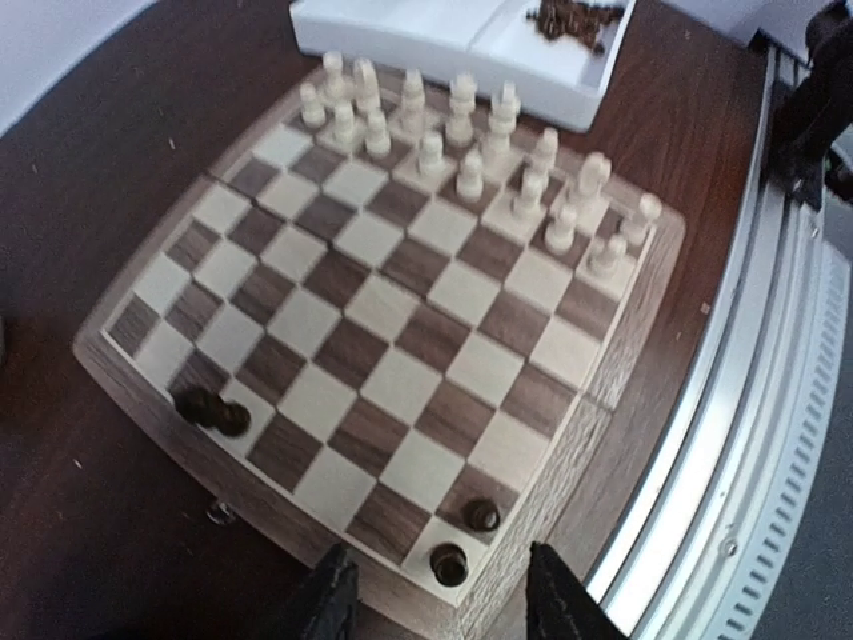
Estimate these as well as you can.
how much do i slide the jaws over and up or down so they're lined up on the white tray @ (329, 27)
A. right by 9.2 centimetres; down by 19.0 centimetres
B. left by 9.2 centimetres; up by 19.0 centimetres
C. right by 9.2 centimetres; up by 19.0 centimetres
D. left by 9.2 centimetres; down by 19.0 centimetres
B. left by 9.2 centimetres; up by 19.0 centimetres
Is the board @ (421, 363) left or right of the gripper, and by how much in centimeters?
Left by 1.0 centimetres
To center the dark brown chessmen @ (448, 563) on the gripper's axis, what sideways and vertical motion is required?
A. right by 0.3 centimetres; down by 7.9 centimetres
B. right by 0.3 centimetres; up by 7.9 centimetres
A. right by 0.3 centimetres; down by 7.9 centimetres
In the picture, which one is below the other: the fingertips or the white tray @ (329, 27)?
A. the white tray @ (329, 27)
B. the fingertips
B. the fingertips
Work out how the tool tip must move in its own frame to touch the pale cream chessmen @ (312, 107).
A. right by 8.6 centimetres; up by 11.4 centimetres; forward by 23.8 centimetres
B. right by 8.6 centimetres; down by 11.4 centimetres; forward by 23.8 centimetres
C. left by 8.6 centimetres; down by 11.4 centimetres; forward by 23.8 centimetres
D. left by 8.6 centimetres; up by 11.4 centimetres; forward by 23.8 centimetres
D. left by 8.6 centimetres; up by 11.4 centimetres; forward by 23.8 centimetres
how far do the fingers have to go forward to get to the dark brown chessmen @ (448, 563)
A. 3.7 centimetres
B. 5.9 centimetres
B. 5.9 centimetres
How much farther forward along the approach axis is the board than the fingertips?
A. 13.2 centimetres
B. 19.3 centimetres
A. 13.2 centimetres
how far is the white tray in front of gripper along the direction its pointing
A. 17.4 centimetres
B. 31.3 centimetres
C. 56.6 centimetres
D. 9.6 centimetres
B. 31.3 centimetres
